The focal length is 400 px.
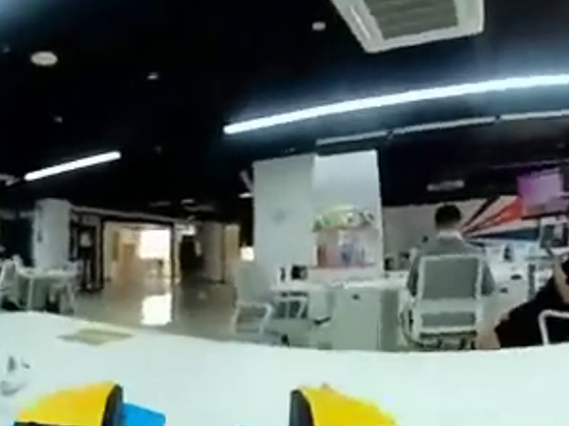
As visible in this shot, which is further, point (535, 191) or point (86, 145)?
point (86, 145)

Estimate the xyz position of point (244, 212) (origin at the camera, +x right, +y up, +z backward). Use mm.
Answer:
(-491, 12, -4961)

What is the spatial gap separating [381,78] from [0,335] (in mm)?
3429

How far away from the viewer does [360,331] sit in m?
3.097

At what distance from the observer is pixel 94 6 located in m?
2.215

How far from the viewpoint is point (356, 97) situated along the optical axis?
12.328ft

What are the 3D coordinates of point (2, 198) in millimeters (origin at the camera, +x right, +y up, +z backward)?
(-3514, 163, -4180)

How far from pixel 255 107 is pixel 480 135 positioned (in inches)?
117.59

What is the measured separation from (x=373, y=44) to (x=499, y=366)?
240.7 centimetres

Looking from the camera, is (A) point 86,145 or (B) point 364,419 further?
(A) point 86,145

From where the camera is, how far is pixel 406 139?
504.7 centimetres

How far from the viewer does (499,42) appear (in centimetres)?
270.1

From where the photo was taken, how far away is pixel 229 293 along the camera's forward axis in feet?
15.222

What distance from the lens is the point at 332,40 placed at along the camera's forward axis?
2838 mm

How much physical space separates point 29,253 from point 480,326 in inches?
187.99

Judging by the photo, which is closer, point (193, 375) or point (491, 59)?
point (193, 375)

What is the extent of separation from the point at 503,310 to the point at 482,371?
7.109ft

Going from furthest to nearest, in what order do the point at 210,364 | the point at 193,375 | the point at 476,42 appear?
the point at 476,42 → the point at 210,364 → the point at 193,375

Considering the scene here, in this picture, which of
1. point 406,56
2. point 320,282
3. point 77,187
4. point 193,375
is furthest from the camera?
point 77,187

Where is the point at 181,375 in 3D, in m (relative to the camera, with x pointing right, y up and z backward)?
(-0.210, -0.355, -0.802)

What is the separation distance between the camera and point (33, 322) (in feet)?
4.105

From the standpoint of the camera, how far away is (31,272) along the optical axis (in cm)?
415.4

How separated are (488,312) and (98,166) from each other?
4.419 metres
